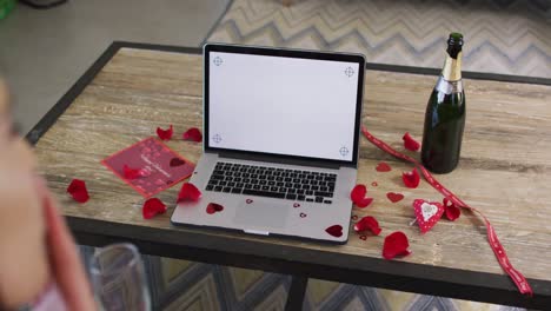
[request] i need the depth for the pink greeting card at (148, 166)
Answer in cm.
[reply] 202.2
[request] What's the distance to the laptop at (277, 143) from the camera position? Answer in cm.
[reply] 201.0
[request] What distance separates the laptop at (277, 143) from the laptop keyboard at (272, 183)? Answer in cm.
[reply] 10.5
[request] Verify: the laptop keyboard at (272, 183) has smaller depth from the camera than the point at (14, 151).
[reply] no
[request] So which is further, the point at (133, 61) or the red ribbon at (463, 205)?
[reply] point at (133, 61)
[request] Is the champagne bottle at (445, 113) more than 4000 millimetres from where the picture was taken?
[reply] no
